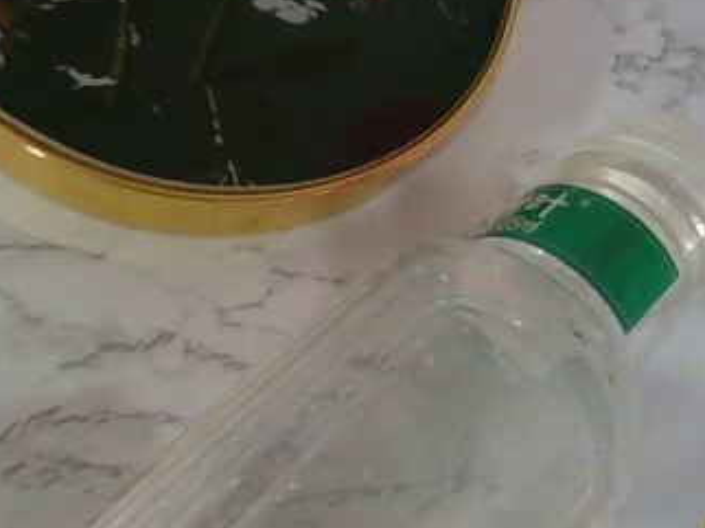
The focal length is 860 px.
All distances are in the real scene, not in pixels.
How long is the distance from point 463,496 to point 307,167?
0.078 meters

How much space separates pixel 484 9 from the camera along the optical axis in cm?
20.6

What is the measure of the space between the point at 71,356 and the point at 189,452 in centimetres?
3.1

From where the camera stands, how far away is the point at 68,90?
16.6 centimetres

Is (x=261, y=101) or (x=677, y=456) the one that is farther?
(x=677, y=456)

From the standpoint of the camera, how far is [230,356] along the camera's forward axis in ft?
0.592

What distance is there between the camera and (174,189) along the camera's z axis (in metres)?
0.168

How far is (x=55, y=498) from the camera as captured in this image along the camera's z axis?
6.30 inches

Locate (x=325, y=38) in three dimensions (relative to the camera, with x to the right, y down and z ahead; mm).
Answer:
(-6, -49, 189)

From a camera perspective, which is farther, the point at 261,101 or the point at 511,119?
the point at 511,119

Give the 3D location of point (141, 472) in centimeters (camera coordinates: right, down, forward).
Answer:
(-4.2, 4.2, 16.7)

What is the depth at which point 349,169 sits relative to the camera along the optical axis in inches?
7.14

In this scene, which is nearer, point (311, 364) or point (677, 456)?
point (311, 364)

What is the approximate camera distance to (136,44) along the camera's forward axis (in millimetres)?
174

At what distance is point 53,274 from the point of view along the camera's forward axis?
0.568 feet

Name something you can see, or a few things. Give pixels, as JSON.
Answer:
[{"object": "clear bottle", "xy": [368, 483]}]

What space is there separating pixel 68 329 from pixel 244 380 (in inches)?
1.49

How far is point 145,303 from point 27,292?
24mm
